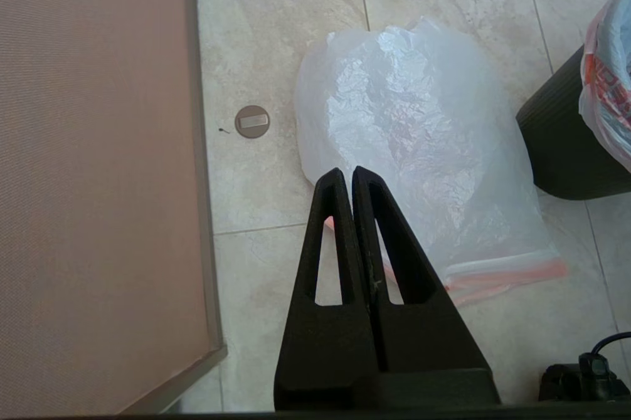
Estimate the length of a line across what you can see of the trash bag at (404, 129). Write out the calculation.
Real size ≈ 41.8 cm
Opposite edges: (372, 32), (461, 301)
Size in the image = √((461 - 372)² + (301 - 32)²) = 283 px
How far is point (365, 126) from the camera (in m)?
0.53
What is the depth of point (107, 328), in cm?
34.1
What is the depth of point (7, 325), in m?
0.25
